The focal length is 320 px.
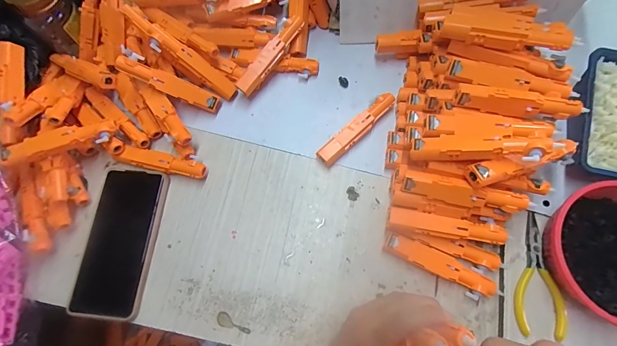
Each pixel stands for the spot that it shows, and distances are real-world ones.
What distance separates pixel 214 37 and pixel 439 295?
16.33 inches

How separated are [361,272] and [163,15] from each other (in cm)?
40.5

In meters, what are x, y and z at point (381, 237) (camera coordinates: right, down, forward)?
(0.085, 0.075, 0.376)

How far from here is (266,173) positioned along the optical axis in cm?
40.4

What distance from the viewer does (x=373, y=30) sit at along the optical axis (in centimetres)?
43.0

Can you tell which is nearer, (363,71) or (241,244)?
(241,244)

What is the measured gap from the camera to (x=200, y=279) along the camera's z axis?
37.0 centimetres

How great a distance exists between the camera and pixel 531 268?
34.5cm

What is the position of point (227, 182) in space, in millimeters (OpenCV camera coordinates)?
(-100, 12, 403)

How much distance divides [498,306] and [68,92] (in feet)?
1.827

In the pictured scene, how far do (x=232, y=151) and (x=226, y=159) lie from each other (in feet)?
0.042

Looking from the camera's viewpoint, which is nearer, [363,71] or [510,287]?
[510,287]

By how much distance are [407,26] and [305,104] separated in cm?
16.8

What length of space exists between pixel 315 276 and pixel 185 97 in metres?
0.268

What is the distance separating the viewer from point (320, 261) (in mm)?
372

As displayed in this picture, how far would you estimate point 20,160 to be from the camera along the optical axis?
0.358 m

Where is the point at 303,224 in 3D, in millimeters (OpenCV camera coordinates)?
(-6, 60, 384)

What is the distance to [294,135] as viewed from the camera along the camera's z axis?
417 millimetres

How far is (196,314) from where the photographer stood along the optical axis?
0.360 meters

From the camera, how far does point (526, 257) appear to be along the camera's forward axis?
1.145 feet
